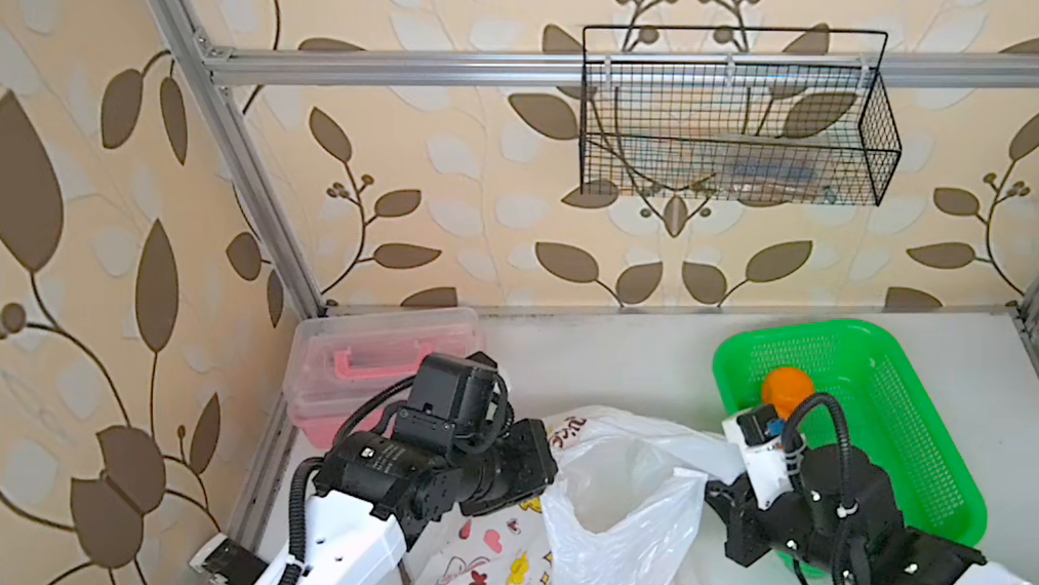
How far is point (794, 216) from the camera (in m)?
1.135
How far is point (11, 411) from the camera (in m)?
0.676
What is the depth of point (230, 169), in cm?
103.7
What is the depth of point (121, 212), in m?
0.825
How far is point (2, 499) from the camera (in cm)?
66.1
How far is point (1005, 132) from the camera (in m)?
1.026
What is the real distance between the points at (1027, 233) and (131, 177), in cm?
120.3
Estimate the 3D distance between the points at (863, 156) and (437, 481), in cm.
70.0
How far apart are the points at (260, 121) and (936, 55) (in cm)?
88.7
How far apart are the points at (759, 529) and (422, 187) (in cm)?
71.4
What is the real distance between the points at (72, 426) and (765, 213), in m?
0.897
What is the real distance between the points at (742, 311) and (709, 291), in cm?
6.4
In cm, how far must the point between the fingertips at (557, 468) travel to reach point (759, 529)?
21.7
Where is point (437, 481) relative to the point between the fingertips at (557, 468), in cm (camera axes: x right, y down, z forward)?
-6.5, -1.6, -24.1
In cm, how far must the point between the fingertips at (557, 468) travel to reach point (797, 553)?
25.8
